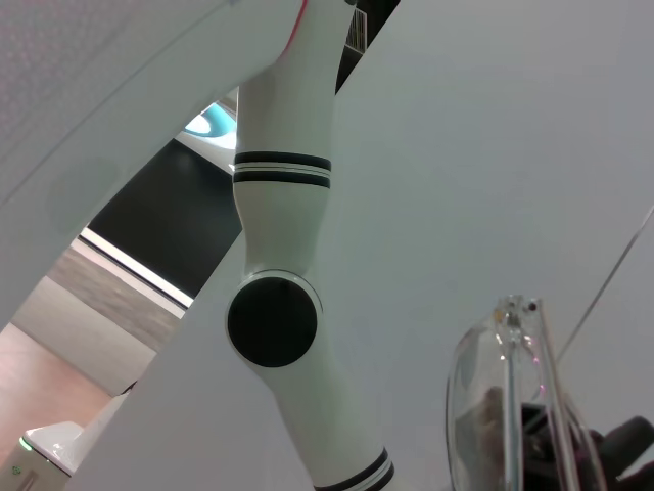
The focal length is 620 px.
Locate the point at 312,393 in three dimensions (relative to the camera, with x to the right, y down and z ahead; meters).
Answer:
(-0.015, 0.098, 0.418)

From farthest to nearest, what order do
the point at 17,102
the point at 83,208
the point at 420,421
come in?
the point at 420,421 → the point at 83,208 → the point at 17,102

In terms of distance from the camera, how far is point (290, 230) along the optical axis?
1.370 ft

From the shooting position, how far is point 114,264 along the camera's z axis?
15.442 feet

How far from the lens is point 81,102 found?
229 millimetres

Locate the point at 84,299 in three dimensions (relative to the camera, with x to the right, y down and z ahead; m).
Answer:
(-1.868, 0.386, 4.667)

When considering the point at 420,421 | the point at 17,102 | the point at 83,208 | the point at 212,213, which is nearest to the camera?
the point at 17,102

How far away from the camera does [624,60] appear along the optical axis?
771mm

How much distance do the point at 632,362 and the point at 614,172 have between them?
225mm

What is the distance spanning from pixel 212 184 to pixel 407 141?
12.440ft

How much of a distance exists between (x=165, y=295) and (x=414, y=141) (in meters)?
4.095

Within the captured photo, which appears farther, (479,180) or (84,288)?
(84,288)

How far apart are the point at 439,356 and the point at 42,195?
1.820ft

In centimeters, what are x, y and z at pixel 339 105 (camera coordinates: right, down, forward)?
(0.7, -17.9, 78.1)

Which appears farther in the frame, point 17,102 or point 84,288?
point 84,288

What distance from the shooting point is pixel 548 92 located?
0.770 meters

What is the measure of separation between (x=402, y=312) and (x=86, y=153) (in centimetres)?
52.8

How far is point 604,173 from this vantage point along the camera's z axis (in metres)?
0.749

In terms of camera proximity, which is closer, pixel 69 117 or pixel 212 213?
pixel 69 117

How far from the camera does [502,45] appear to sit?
0.783 meters

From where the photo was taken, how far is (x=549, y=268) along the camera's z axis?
0.734 meters

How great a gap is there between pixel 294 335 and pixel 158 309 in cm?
442.4

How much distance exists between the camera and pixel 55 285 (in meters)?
4.491
